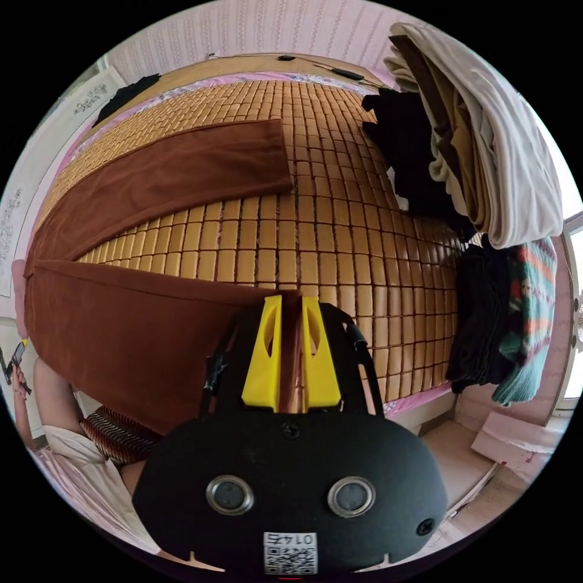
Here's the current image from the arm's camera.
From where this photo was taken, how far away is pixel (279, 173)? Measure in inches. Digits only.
8
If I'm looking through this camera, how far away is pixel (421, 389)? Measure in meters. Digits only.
0.20
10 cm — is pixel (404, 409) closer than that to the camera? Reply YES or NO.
NO
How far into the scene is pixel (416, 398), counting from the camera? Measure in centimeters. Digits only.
20
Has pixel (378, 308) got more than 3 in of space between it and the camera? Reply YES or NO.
YES
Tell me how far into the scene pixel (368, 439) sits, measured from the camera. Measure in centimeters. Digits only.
4
